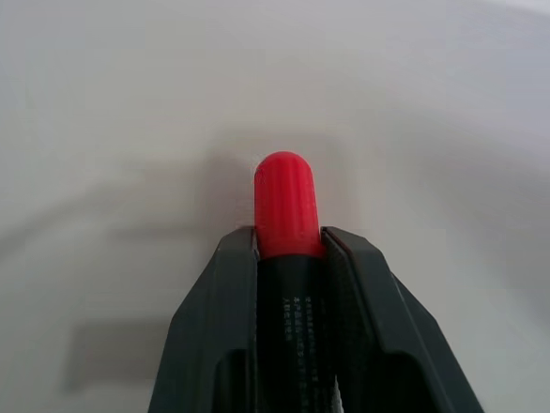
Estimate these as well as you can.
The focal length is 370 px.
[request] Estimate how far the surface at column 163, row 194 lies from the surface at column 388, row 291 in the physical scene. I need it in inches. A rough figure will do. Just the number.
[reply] 3
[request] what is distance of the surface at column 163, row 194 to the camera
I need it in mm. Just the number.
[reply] 110
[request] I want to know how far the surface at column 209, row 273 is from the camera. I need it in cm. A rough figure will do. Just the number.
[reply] 7
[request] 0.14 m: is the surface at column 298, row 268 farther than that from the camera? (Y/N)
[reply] N
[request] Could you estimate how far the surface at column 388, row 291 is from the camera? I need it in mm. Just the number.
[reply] 68
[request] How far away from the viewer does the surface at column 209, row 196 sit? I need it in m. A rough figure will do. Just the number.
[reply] 0.11
